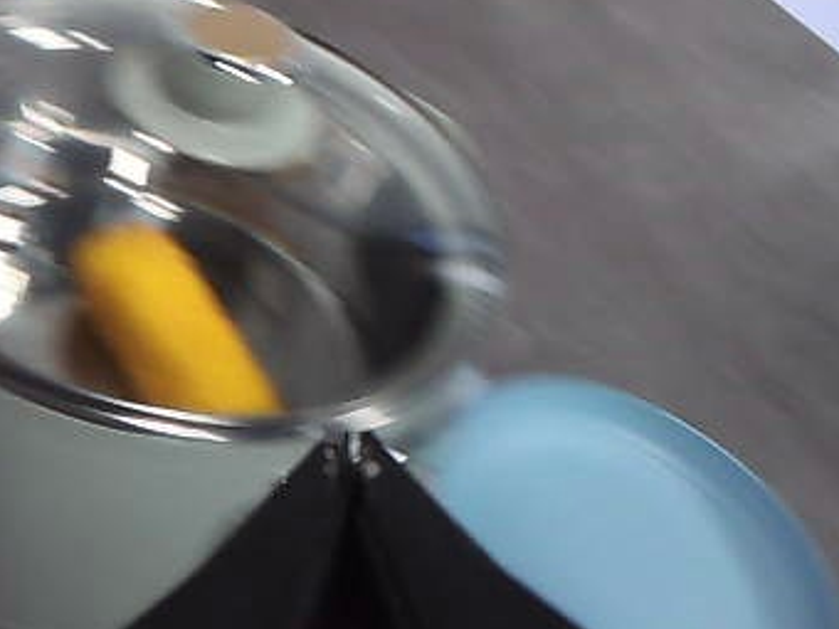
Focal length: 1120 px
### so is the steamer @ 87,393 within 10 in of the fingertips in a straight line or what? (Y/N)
Y

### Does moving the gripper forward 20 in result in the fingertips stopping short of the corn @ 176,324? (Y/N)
N

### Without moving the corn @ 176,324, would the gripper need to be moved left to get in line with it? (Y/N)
Y

